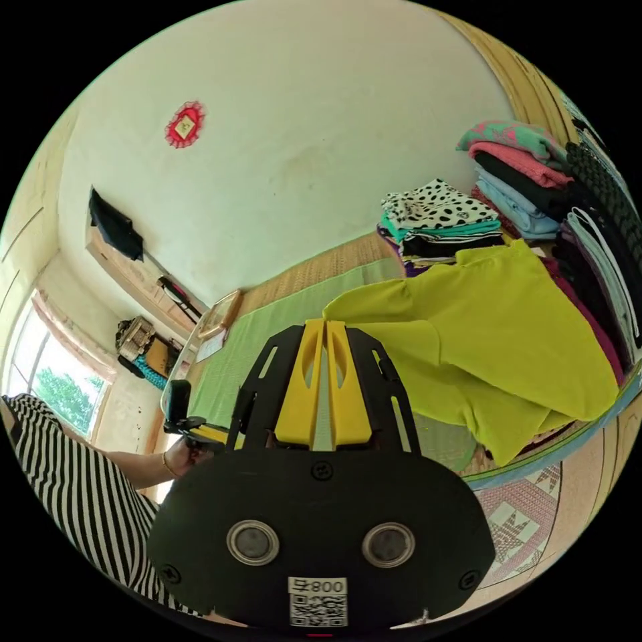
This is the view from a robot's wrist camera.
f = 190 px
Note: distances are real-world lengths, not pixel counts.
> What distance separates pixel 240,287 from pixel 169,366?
Approx. 242.9 centimeters.
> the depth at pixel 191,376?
Approx. 127.0 centimeters.
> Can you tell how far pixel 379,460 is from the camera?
Approx. 4.7 centimeters.
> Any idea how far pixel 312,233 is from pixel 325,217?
Approx. 13.4 centimeters.
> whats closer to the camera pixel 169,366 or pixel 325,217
Pixel 325,217.
